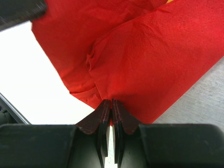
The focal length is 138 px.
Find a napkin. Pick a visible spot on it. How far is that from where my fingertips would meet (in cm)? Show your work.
Where the fingertips would meet: at (108, 100), depth ≈ 14.9 cm
Napkin: at (150, 59), depth ≈ 11.4 cm
Forward = object depth - fingertip depth = 11.4 - 14.9 = -3.5 cm
Right of the fingertips ≈ 3.5 cm
Down from the fingertips ≈ -3.8 cm
Distance = √(forward² + right² + down²) = √((-3.5)² + 3.5² + (-3.8)²) = 6.2 cm
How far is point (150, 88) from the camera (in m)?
0.119
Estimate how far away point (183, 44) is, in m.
0.099
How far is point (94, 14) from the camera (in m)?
0.105
